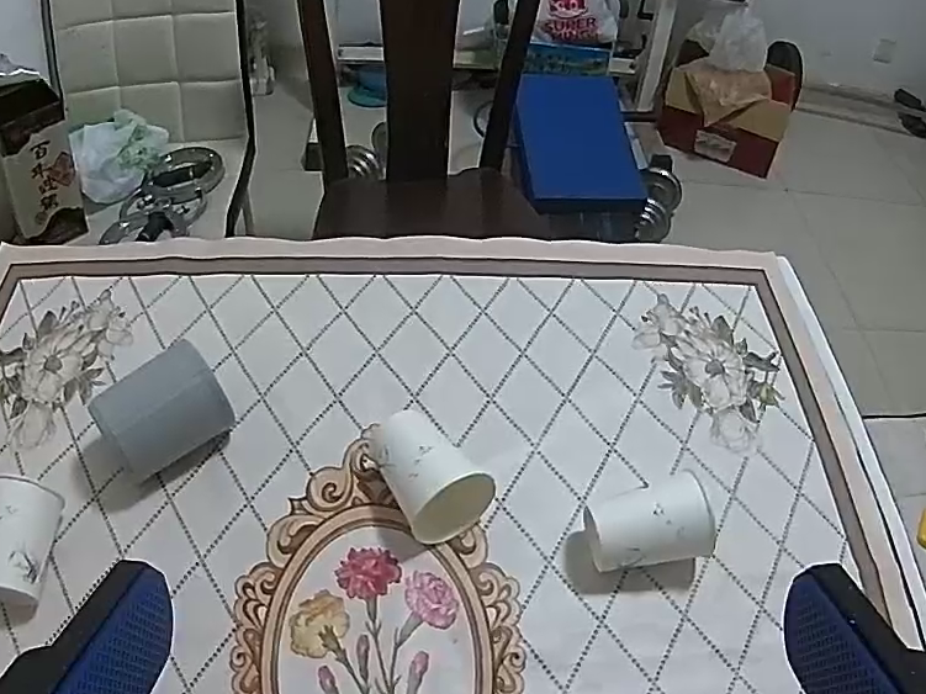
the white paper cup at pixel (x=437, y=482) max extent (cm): 11
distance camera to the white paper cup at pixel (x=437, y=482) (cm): 54
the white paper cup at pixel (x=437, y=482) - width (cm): 6
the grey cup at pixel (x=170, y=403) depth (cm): 56
